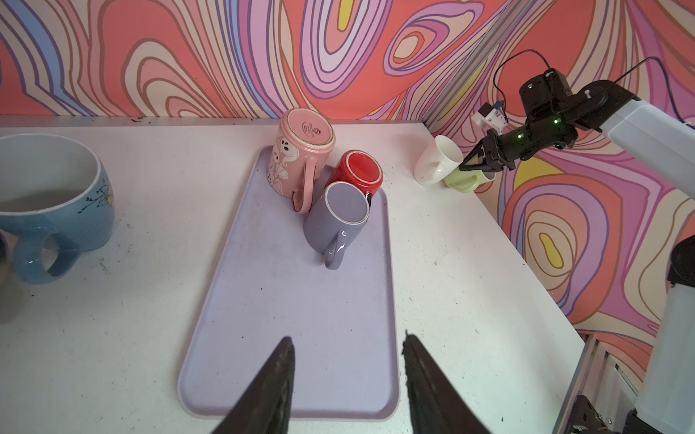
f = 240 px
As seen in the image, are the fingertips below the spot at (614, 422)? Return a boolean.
false

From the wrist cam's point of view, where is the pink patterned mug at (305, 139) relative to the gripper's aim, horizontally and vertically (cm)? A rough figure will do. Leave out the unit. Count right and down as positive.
-6, -2

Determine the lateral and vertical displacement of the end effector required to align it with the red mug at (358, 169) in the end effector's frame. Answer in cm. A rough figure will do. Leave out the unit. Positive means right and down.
2, 4

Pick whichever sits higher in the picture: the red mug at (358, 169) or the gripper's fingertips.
the red mug at (358, 169)

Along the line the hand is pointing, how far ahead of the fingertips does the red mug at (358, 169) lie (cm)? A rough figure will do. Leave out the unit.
34

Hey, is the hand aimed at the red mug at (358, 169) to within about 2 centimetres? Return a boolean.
false

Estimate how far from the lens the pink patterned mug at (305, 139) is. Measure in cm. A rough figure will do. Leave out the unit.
35

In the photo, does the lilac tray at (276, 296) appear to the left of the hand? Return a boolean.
true

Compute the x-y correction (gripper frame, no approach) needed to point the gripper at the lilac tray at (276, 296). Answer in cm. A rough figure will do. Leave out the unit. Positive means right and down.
-10, 16

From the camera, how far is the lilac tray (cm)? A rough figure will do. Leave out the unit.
34

